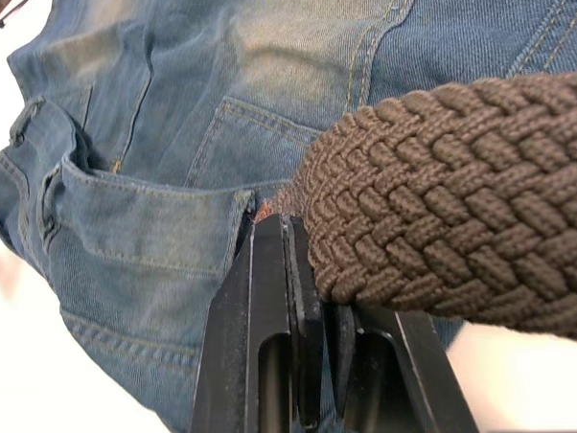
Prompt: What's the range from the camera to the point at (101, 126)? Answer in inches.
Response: 11.5

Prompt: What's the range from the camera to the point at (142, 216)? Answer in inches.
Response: 7.6

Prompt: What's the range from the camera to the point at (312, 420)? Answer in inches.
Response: 2.7

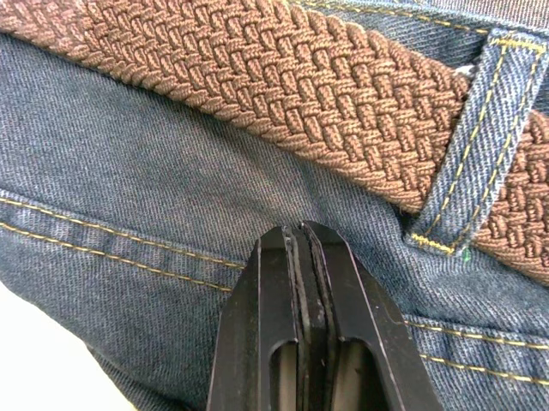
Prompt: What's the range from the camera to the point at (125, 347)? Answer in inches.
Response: 3.6

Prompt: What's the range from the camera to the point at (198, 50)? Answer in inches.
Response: 3.5

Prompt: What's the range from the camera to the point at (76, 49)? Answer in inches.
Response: 3.7

